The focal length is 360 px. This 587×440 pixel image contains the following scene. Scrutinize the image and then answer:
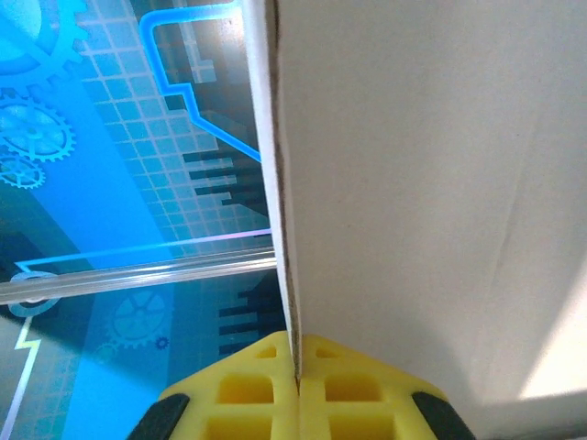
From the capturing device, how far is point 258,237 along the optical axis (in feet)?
2.790

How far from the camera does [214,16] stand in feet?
1.578

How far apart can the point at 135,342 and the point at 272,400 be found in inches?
32.29

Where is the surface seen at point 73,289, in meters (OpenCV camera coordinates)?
(-0.529, 0.157, 0.852)

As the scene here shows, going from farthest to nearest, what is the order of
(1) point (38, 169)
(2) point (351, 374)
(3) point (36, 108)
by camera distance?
(1) point (38, 169) > (3) point (36, 108) > (2) point (351, 374)

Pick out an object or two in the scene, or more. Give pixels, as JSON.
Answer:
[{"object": "paper box", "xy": [431, 183]}]

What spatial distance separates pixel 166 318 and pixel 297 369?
817 mm

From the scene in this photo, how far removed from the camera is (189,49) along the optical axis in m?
0.509

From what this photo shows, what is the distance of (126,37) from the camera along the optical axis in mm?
486

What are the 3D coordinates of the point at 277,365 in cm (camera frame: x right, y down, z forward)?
(-0.4, 2.9, 7.4)

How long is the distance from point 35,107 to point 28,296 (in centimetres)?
51.7

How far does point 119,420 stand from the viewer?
682mm

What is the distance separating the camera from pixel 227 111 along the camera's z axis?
1.940ft

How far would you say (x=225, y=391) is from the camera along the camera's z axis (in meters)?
0.069

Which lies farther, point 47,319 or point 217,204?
point 47,319

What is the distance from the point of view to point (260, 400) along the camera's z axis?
0.072 m

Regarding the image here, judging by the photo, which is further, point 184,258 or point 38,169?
point 184,258
